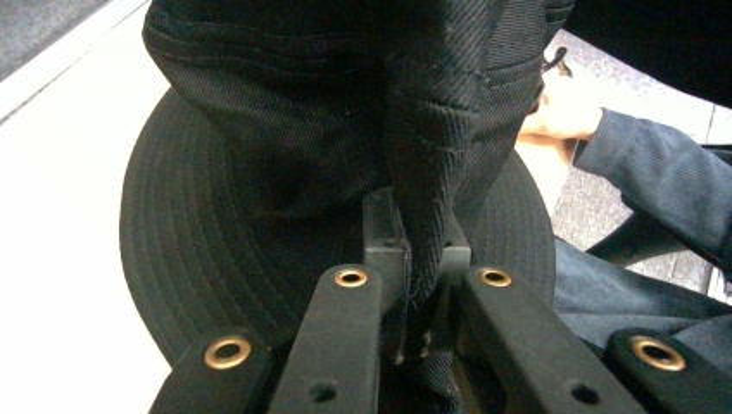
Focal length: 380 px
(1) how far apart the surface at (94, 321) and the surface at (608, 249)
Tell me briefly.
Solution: About 76.8 cm, straight-line.
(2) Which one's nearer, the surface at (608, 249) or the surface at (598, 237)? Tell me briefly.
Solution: Closer: the surface at (608, 249)
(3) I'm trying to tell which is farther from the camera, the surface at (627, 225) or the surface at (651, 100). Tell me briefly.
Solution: It would be the surface at (651, 100).
